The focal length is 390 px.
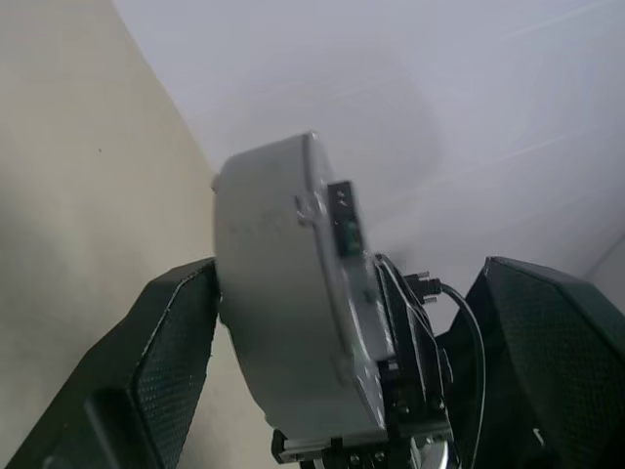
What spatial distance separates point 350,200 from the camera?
9.5 cm

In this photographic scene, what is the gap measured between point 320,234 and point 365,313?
0.075 ft

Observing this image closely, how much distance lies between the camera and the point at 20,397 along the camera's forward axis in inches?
6.47

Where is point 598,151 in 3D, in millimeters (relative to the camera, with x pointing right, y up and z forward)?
(637, 189, 849)

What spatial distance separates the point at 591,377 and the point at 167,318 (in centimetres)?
7.5

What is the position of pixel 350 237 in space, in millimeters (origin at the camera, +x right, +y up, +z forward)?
(8, 0, 89)

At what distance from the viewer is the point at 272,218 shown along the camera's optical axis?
0.282ft

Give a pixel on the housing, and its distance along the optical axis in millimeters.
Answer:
(293, 312), 84 millimeters

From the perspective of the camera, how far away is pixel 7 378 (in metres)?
0.161

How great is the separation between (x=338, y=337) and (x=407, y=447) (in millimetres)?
89

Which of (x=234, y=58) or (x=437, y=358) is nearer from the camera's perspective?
(x=437, y=358)

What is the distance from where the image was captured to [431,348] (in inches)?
5.88

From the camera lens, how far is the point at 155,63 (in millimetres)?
536

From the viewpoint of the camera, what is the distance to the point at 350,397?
0.291 ft

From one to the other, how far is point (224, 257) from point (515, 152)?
87.9 cm

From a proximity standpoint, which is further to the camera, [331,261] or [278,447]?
[278,447]

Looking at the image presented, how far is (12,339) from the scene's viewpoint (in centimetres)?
16.9

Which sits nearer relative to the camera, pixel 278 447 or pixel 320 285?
pixel 320 285
